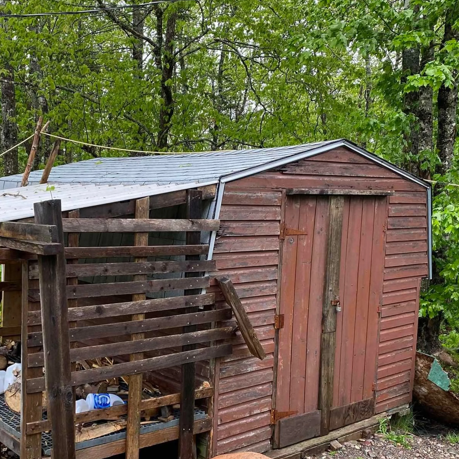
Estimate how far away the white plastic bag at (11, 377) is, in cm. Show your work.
Edge pixels: (20, 363), (5, 391)
Real size: about 31.6 cm
Apparent size = sqrt((20 - 5)^2 + (391 - 363)^2) = 32 px
Focal length: about 560 px
Distance = focal length * real size / apparent size = 560 * 31.6 / 32 = 553.0 cm
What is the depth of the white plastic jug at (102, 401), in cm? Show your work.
Edge pixels: (86, 402), (123, 400)
Real size: about 31.8 cm
Apparent size = sqrt((123 - 86)^2 + (402 - 400)^2) = 37 px
Distance = focal length * real size / apparent size = 560 * 31.8 / 37 = 481.3 cm
